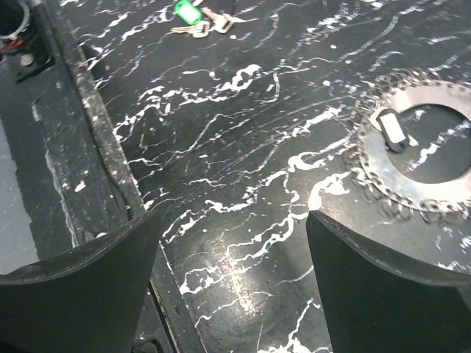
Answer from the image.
does the tool need to go right to center on the white tag @ column 390, row 129
True or false?
=> true
Camera distance of the white tag @ column 390, row 129?
=> 29.9cm
